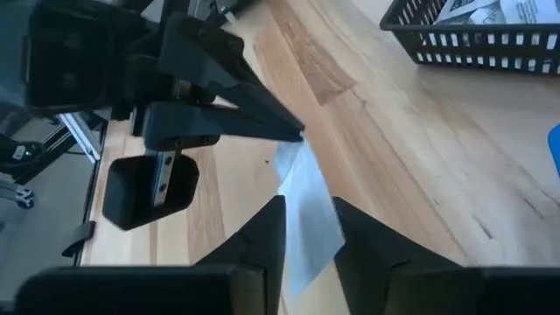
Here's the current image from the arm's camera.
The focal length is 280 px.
[request] Check whether the spot at <345, 228> lies at a greater depth than the spot at <436, 52>. Write 1 for yes and 0 for no.
[reply] 0
[request] Which lies at the greater depth: the spot at <465, 87> or the spot at <286, 124>?
[reply] spot at <465, 87>
[request] Tell me the distance between the camera and the spot at <479, 54>. Give it in centimeters. Leave out the unit.
[reply] 18.5
[request] Tell me how far into the scene the spot at <429, 166> sits, measured from the camera. Give it in centimeters. Leave out the unit.
[reply] 19.1
